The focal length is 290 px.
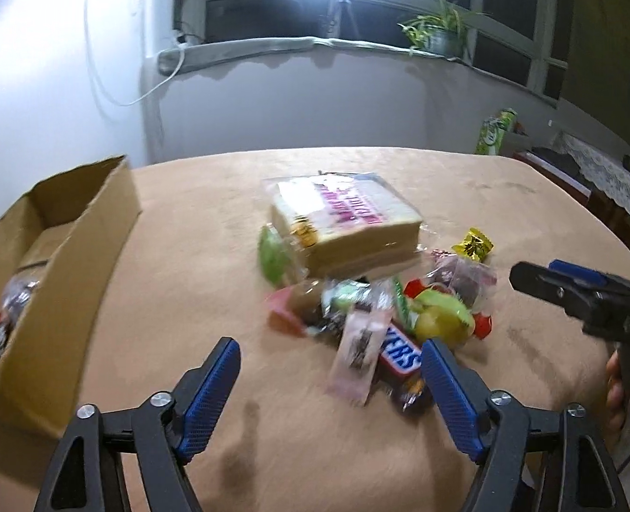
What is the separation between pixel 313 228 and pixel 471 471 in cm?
16.7

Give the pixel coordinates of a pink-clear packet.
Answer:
[360,351]

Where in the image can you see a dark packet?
[10,308]

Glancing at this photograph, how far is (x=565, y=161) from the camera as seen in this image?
81.1 centimetres

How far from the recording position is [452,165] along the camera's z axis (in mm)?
392

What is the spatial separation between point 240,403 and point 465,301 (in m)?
0.13

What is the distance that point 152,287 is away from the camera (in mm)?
183

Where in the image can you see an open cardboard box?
[57,280]

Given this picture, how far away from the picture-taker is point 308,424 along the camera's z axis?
0.12m

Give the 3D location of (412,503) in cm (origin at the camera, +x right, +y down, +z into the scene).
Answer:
(4.2, 11.1, 8.7)

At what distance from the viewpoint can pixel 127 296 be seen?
174 millimetres

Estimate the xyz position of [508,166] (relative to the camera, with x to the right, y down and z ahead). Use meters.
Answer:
(0.353, -0.169, 0.423)

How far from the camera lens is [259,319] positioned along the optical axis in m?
0.17

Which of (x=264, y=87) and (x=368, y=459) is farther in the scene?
(x=264, y=87)

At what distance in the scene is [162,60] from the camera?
541 millimetres

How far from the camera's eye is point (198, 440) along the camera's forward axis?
0.07 metres

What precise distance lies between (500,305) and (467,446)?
0.15 metres

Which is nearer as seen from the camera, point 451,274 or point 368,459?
point 368,459

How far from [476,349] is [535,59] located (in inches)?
95.04

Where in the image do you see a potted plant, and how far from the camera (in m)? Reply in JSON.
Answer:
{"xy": [439, 29], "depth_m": 0.603}

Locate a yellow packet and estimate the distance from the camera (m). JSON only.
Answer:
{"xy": [474, 244], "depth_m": 0.216}

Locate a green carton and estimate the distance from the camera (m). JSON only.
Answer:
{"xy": [495, 131], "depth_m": 0.798}

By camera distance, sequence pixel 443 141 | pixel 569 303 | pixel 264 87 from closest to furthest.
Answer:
1. pixel 569 303
2. pixel 264 87
3. pixel 443 141
